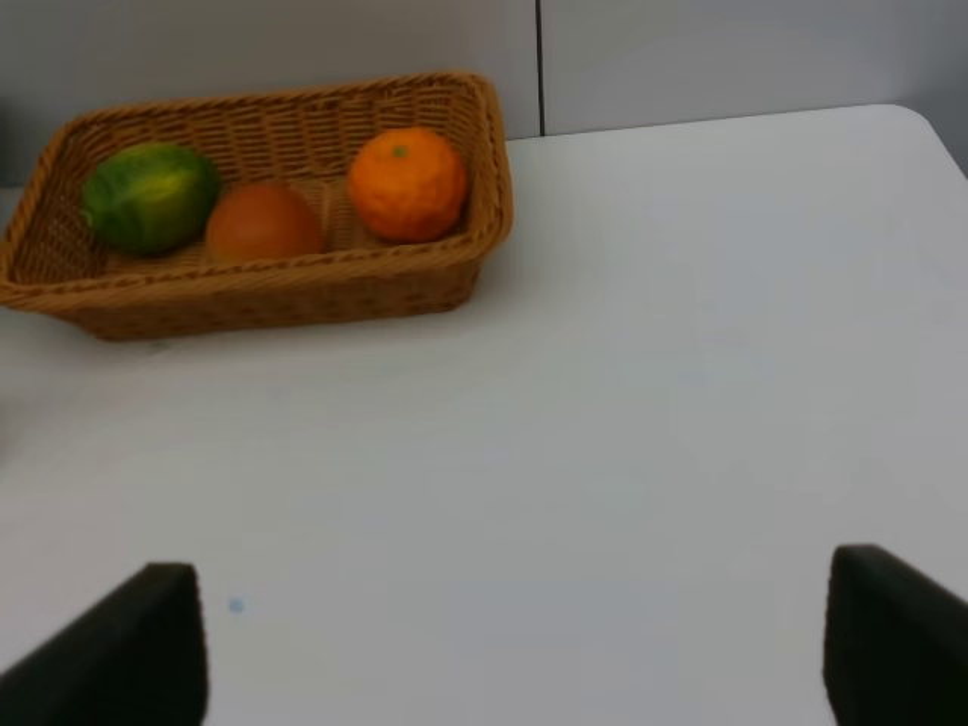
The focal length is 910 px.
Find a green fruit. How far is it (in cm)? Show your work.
Position in the image: (153, 195)
Endpoints: (152, 142), (152, 254)
Span in the image = 254 - 142 = 112 px
True span ≈ 7.1 cm
Distance = focal length · true span / span in the image = 910 · 7.1 / 112 = 57.7 cm
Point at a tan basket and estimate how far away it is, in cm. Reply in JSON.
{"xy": [300, 136], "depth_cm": 65.8}
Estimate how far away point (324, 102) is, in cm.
64.7
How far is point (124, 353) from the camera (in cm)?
57.1
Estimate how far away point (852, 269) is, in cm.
57.1
